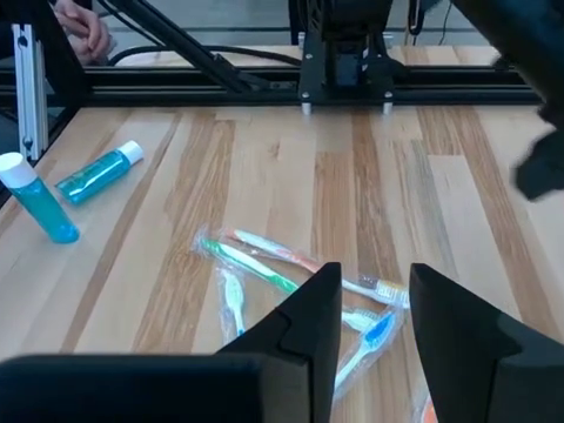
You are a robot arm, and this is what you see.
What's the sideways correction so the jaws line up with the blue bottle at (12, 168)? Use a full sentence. The left/right displacement of the blue bottle at (12, 168) relative to the tool tip is 26.9 centimeters left.
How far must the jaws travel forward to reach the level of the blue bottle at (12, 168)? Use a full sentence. Along where the gripper points, the separation between its tips and the blue bottle at (12, 168) is 19.3 centimeters.
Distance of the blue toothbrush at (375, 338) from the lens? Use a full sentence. Along the camera's viewing axis, the blue toothbrush at (375, 338) is 29.5 centimeters out.
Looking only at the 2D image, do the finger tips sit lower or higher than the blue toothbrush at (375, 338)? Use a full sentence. In the 2D image, the finger tips appear higher than the blue toothbrush at (375, 338).
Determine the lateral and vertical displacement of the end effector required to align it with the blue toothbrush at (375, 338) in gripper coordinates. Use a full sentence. Aligning the claw with the blue toothbrush at (375, 338) in gripper coordinates takes 1.7 centimeters right and 14.0 centimeters down.
